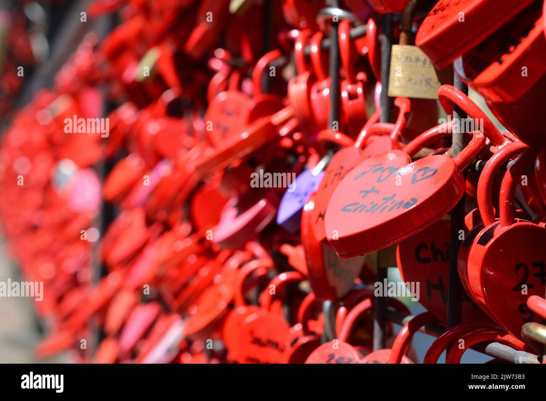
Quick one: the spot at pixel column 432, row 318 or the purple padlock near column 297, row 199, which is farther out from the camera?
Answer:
The purple padlock near column 297, row 199.
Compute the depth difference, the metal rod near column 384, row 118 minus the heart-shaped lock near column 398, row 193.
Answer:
Approx. 0.090 meters.
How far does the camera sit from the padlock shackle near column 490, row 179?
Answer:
Approx. 0.372 meters.
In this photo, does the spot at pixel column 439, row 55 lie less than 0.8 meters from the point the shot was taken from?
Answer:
Yes.
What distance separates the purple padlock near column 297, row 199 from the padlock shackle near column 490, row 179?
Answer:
Approx. 0.166 meters.
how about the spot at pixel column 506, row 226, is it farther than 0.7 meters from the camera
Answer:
No.
